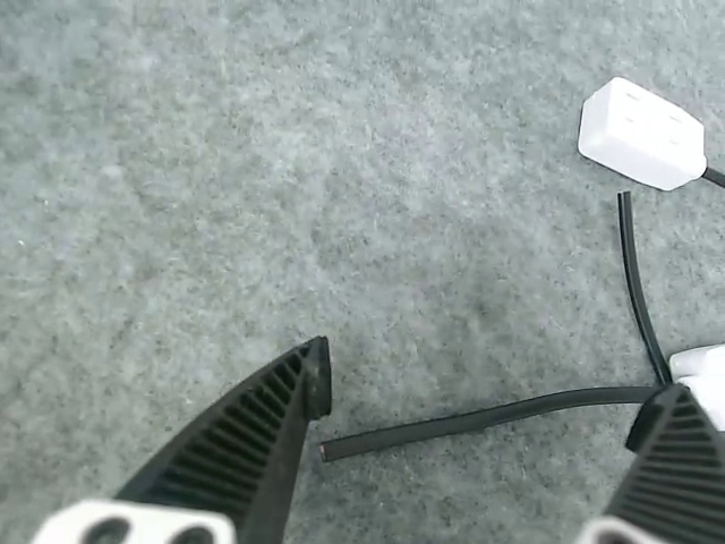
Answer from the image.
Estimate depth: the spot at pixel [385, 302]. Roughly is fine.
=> 165mm.
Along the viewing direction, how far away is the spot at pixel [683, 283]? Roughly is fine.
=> 207mm.
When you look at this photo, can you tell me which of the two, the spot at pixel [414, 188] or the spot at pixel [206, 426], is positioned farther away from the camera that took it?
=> The spot at pixel [414, 188].
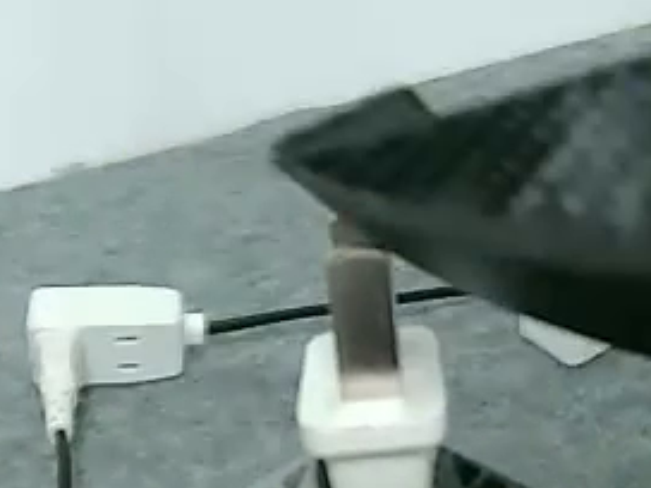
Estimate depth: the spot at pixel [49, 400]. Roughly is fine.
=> 349mm.
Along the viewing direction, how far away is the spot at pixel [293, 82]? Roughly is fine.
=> 559mm.
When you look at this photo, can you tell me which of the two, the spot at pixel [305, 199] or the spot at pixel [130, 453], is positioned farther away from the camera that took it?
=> The spot at pixel [305, 199].
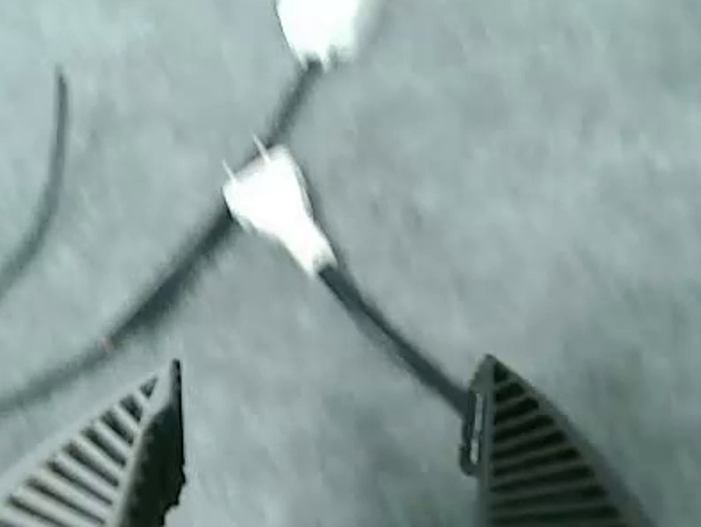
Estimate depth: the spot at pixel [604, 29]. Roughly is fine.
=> 264mm.
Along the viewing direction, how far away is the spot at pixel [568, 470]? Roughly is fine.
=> 100mm.
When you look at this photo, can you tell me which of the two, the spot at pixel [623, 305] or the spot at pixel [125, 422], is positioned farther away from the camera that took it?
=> The spot at pixel [623, 305].
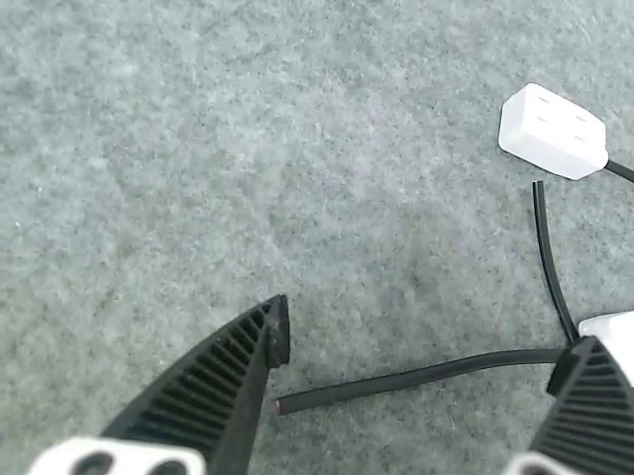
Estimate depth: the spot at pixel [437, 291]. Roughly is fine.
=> 178mm.
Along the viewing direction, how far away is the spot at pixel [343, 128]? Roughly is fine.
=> 190mm.
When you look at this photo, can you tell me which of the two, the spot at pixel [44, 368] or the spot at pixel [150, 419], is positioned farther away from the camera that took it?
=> The spot at pixel [44, 368].
